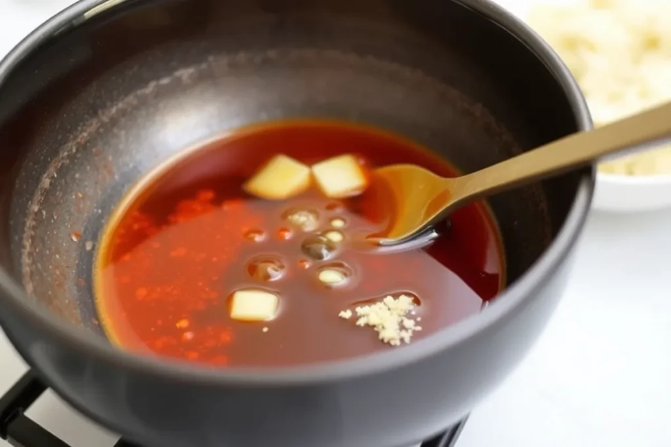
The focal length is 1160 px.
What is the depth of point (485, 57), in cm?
37.2
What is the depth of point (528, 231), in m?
0.36
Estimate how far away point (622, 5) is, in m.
0.44
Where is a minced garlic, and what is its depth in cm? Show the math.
Pixel: (388, 319)
Edges: (341, 311), (421, 326)
Apparent span = √((421 − 341)² + (326 − 311)²) = 81 px
Real span ≈ 2.4 cm
Distance from the camera = focal length × real span ÷ apparent span = 1160 × 2.4 ÷ 81 = 34.4 cm
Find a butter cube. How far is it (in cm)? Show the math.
Pixel: (279, 178)
Edges: (243, 188), (309, 171)
Apparent span = √((309 − 243)² + (188 − 171)²) = 68 px
Real span ≈ 2.4 cm
Distance from the camera = focal length × real span ÷ apparent span = 1160 × 2.4 ÷ 68 = 40.9 cm
